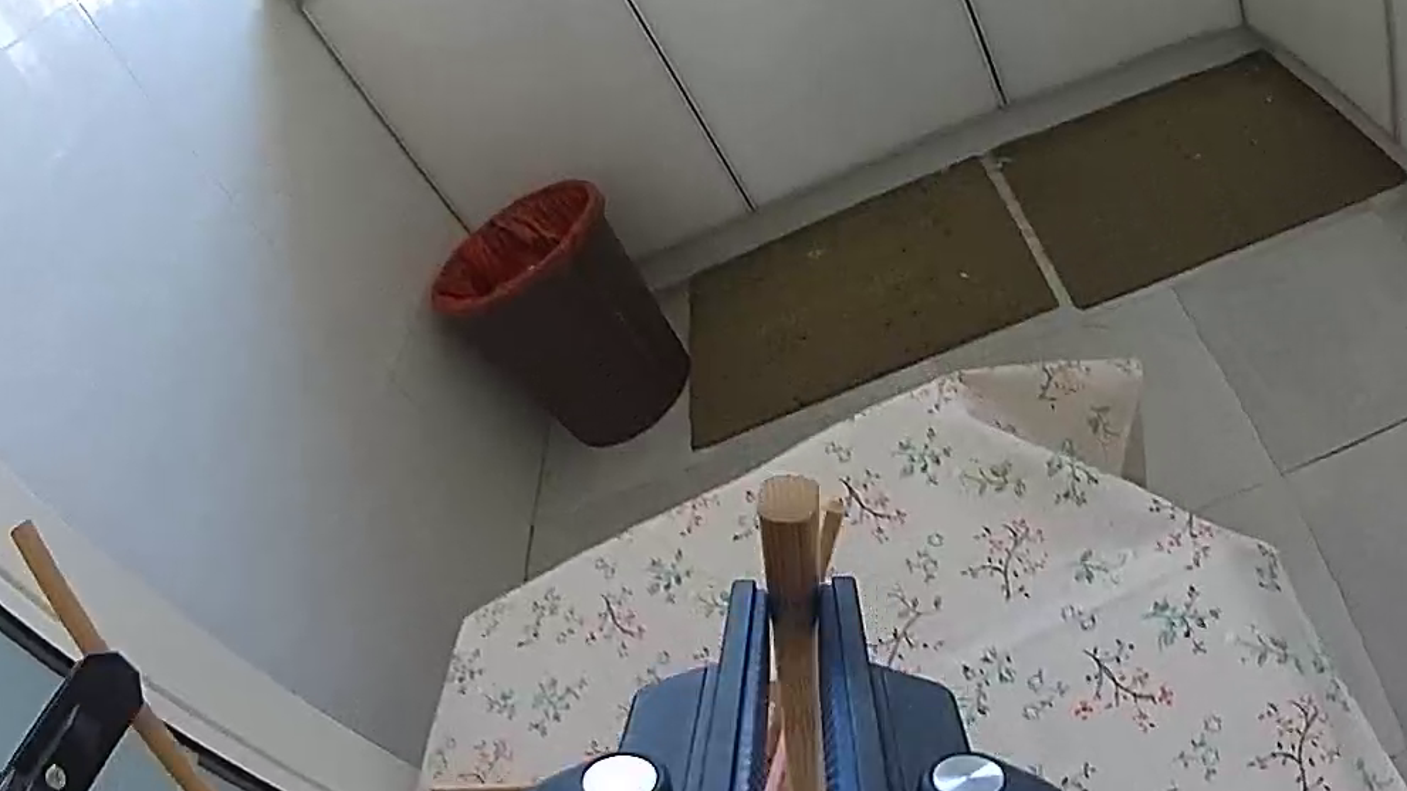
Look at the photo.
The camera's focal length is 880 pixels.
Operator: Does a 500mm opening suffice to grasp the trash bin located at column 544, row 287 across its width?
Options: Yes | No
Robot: Yes
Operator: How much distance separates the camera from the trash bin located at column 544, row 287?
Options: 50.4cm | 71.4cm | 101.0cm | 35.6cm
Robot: 101.0cm
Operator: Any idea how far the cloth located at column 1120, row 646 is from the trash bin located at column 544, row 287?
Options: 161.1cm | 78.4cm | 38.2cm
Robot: 78.4cm
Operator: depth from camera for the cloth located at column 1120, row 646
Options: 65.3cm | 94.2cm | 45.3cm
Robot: 45.3cm
